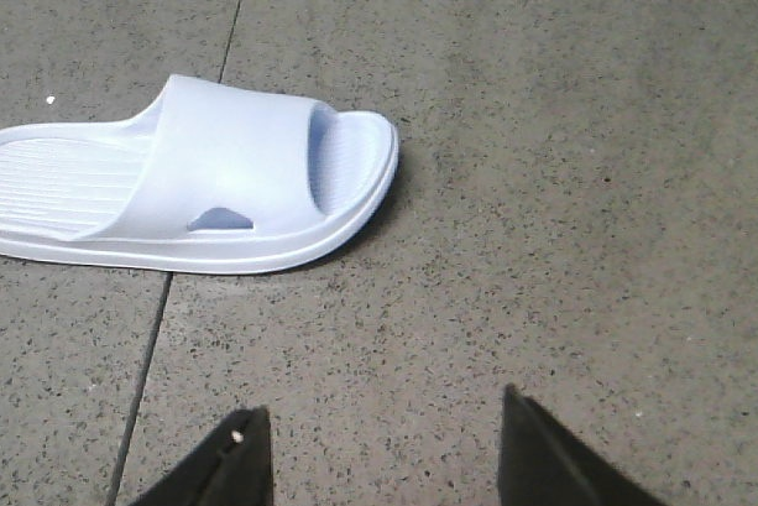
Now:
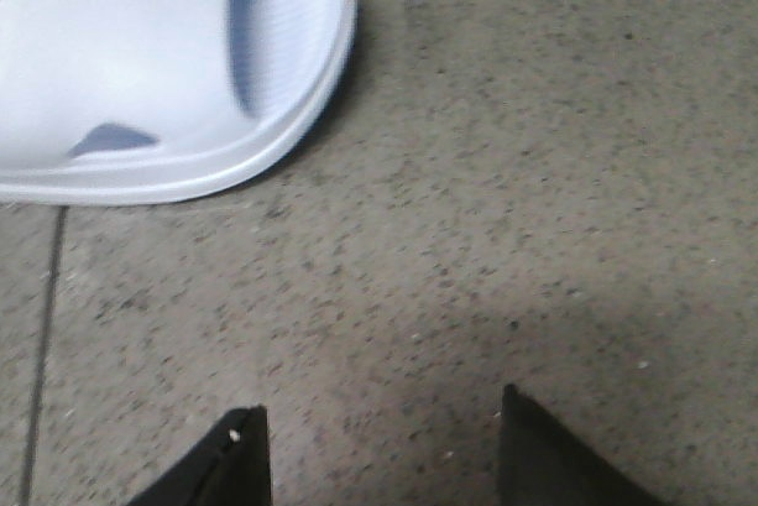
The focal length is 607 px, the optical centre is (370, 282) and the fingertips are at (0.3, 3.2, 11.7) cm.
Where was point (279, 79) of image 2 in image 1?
[342, 190]
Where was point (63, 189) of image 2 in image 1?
[175, 258]
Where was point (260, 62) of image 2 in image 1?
[328, 177]
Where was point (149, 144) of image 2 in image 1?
[245, 226]
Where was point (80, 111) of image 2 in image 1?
[201, 197]
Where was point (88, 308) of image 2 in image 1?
[183, 345]
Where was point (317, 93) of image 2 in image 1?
[370, 199]
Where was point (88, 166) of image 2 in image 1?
[198, 239]
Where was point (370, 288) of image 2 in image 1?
[408, 343]
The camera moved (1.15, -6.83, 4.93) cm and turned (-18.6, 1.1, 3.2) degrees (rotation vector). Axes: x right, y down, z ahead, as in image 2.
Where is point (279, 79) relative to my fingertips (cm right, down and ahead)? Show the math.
Match in image 1: (342, 190)
Lens distortion: small
Without the rotation = (342, 190) rotated by (18.6, -1.1, -3.2) degrees = (315, -28)
Parallax in y = -28 - 79 = -107 px
Pixels from centre = -28 - 282 = -310 px
Depth = (focal length * move down - pixels from centre * move ahead) / parallax = (607 * (-6.83) - (-310) * 4.93) / (-107) = (-4145.81 - (-1528.3)) / (-107) = -2617.51 / (-107) = 24.5 cm
Right of the camera = (x - centre x) * depth / focal length = (279 - 370) * 24.5 / 607 = -3.7 cm
Down from the camera = (y - centre y) * depth / focal length = (79 - 282) * 24.5 / 607 = -8.2 cm
Offset = (right, down, depth) - fingertips = (-3.7, -8.2, 24.5) - (0.3, 3.2, 11.7) = (-4.0, -11.4, 12.8) cm
Between the fingers? no
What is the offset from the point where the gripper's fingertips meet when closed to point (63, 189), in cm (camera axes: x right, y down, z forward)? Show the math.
Match in image 1: (175, 258)
Lens distortion: small
Without the rotation = (175, 258) rotated by (18.6, -1.1, -3.2) degrees = (142, 62)
Parallax in y = 62 - 189 = -127 px
Pixels from centre = 62 - 282 = -220 px
Depth = (focal length * move down - pixels from centre * move ahead) / parallax = (607 * (-6.83) - (-220) * 4.93) / (-127) = (-4145.81 - (-1084.6)) / (-127) = -3061.21 / (-127) = 24.1 cm
Right of the camera ≈ -12.1 cm
Down from the camera ≈ -3.6 cm
Offset = (right, down, depth) - fingertips = (-12.1, -3.6, 24.1) - (0.3, 3.2, 11.7) = (-12.4, -6.8, 12.4) cm
Between the fingers? no
